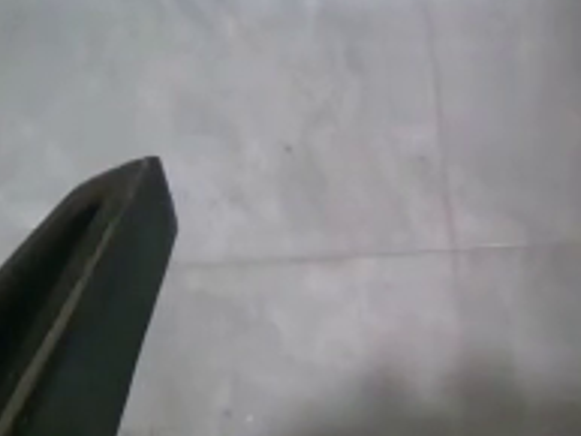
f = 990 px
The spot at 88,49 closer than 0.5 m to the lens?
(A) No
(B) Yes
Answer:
A
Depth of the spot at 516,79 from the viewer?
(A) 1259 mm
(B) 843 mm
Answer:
B
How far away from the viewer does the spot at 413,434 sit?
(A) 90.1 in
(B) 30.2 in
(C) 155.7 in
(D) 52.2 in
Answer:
B
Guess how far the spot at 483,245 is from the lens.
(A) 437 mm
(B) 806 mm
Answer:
B
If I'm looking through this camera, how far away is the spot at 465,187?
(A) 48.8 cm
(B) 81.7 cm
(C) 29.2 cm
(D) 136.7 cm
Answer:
B
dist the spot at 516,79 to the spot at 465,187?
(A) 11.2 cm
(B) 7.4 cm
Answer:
A
